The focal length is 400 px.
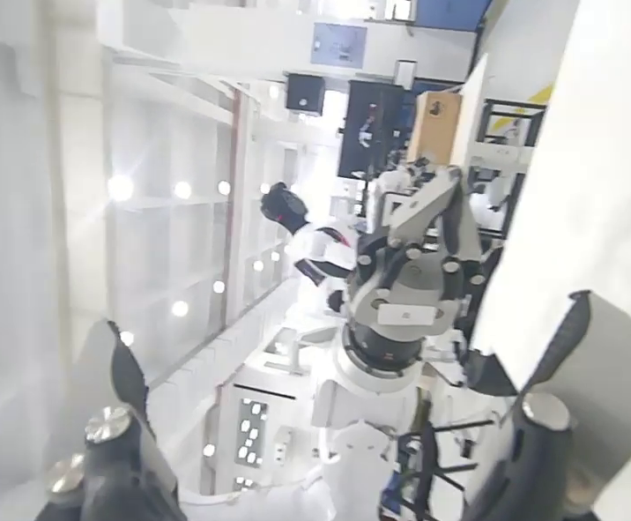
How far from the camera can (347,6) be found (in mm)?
5229

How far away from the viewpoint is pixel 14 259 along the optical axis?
10.516ft

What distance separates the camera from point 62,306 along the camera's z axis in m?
3.606

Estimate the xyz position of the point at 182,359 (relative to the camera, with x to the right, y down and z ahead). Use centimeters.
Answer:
(-163.2, 127.3, 500.8)

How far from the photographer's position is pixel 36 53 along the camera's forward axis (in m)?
3.170

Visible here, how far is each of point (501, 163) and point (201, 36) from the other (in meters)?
3.384

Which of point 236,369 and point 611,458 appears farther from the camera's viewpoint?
point 236,369

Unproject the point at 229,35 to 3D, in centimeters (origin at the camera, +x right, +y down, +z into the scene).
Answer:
(-76.5, -206.3, 395.0)

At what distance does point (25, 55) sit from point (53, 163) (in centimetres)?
73.0

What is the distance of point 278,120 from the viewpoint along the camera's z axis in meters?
5.262

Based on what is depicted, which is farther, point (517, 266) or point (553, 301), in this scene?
point (517, 266)

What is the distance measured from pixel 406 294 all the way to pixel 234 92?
520.6 cm

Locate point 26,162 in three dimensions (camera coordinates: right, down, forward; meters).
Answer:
(-2.106, -0.695, 3.205)

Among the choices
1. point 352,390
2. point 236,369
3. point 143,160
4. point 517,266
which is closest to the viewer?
point 352,390

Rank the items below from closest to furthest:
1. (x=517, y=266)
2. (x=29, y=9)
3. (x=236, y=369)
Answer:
(x=517, y=266), (x=29, y=9), (x=236, y=369)

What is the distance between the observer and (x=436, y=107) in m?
1.700

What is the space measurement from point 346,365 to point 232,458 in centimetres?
559.9

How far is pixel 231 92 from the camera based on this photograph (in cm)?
493.6

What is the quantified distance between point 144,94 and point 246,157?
1.445 metres

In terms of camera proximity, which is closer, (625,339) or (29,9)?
(625,339)

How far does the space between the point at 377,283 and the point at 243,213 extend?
520.6 centimetres

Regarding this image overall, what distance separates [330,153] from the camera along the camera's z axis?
542.8 cm

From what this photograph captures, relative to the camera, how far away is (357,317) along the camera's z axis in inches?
10.84
